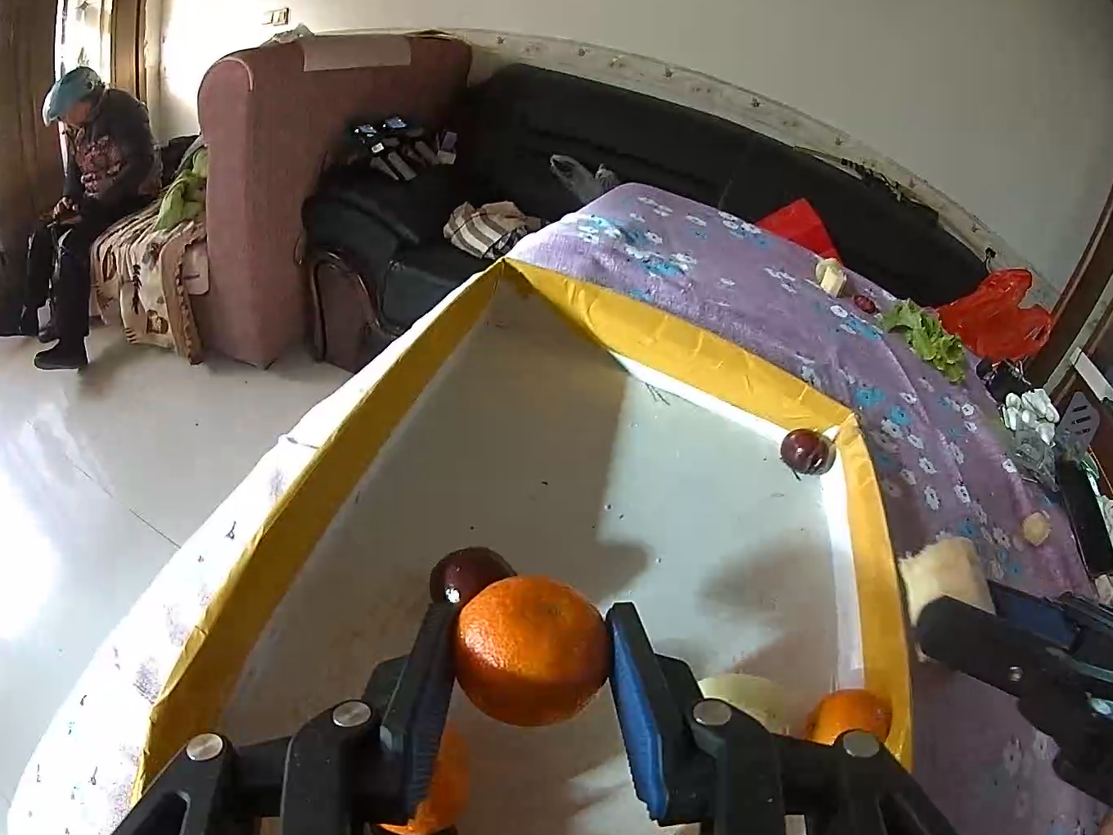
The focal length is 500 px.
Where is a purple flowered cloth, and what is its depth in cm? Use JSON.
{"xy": [773, 303], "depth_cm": 42.4}
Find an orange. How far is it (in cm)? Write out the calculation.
Location: (531, 660)
Edges: (454, 653), (607, 649)
Size in the image = sqrt((607 - 454)**2 + (653 - 649)**2) = 153 px
Actual size ~ 3.1 cm
Distance = focal length * actual size / size in the image = 500 * 3.1 / 153 = 10.1 cm
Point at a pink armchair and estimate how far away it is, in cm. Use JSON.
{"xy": [307, 188], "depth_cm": 99.0}
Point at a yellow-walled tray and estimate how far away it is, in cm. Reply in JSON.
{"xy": [706, 358], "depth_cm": 26.2}
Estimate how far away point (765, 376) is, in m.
0.26
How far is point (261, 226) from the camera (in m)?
0.94
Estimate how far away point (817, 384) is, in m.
0.33
